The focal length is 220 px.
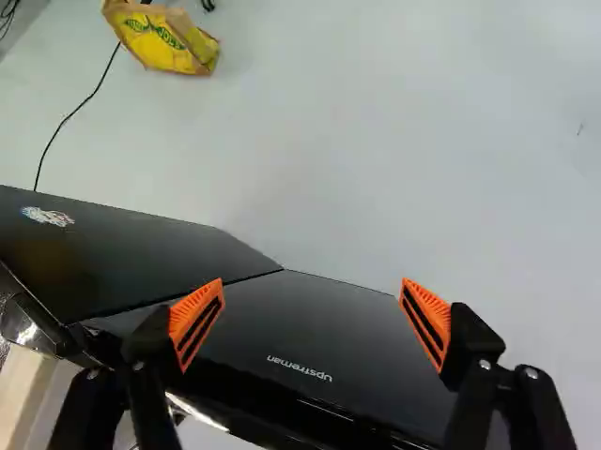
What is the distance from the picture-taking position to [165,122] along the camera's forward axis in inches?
46.93

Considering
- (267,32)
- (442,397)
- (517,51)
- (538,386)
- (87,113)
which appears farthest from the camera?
(87,113)

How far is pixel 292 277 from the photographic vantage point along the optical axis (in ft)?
2.588

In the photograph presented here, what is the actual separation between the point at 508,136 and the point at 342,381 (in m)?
1.146

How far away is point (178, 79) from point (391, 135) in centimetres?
116.0

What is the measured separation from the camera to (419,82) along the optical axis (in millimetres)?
964

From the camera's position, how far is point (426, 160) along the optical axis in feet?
3.063

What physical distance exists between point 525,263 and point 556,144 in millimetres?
487

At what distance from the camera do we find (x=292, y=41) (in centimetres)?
109.0

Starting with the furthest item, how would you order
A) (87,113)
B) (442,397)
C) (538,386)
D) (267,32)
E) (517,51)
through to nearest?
1. (87,113)
2. (267,32)
3. (517,51)
4. (442,397)
5. (538,386)

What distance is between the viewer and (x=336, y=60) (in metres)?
1.041

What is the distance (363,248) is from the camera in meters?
0.951

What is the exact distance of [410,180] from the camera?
3.077 feet

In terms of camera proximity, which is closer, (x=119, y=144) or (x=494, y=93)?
(x=494, y=93)

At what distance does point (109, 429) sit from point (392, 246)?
0.939 metres

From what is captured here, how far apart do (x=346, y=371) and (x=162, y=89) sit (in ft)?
5.255

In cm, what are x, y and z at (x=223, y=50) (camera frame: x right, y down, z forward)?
(-45.2, -97.5, 116.0)

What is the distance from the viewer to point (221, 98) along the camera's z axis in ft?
3.733

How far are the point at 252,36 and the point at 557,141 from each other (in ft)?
4.766

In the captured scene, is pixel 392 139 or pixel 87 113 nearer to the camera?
pixel 392 139

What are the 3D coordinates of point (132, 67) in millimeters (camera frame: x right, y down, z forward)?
(-1031, -984, 1269)

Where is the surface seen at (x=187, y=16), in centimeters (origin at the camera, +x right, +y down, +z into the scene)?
(-53.2, -95.2, 94.2)

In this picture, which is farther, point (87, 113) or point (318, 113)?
point (87, 113)
